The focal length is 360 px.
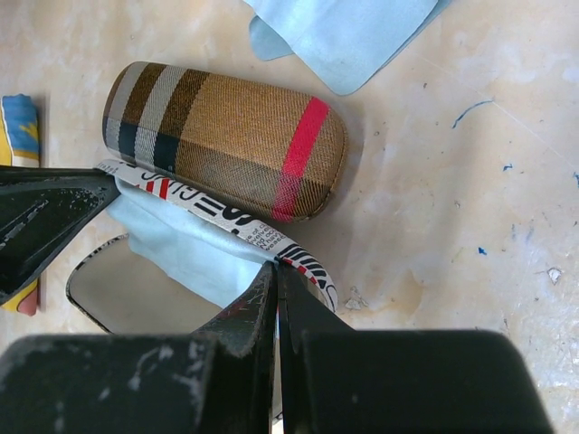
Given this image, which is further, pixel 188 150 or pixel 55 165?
pixel 55 165

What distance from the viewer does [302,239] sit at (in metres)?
0.189

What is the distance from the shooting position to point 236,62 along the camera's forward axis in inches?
8.11

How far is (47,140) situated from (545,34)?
358 millimetres

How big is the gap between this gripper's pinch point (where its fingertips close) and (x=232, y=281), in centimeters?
4.4

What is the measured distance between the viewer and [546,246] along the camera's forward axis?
136 millimetres

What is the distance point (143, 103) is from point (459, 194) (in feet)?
0.542

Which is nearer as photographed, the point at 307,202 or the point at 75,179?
the point at 307,202

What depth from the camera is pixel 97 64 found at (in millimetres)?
271

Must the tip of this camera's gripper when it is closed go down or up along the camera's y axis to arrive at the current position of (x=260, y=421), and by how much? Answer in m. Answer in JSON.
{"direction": "down", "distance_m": 0.017}

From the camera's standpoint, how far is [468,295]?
15.0cm

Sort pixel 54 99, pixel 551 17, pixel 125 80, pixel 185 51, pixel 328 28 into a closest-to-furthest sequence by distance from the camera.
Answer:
pixel 551 17 < pixel 328 28 < pixel 125 80 < pixel 185 51 < pixel 54 99

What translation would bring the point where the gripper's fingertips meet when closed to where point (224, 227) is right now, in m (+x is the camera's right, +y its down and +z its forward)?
(-0.024, -0.017, 0.002)

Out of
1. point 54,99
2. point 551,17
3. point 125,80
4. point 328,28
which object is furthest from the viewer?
point 54,99

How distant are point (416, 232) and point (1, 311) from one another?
42.0cm

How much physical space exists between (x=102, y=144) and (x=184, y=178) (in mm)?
134

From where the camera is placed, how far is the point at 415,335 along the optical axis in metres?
0.034

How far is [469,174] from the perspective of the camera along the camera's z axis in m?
0.149

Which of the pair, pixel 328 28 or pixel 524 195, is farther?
pixel 328 28

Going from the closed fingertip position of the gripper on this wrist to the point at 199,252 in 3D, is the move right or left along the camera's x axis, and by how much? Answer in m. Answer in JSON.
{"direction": "left", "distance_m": 0.045}

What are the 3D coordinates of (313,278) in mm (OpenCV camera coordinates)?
(9, 22, 131)

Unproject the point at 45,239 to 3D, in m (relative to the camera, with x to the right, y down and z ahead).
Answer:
(-0.132, 0.010, 0.190)

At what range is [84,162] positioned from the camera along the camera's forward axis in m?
0.283

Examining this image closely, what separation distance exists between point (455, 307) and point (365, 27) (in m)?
0.133

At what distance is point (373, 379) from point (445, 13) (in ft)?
0.554

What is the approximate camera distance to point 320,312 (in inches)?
3.57

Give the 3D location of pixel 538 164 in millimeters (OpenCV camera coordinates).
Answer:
(97, -22, 137)
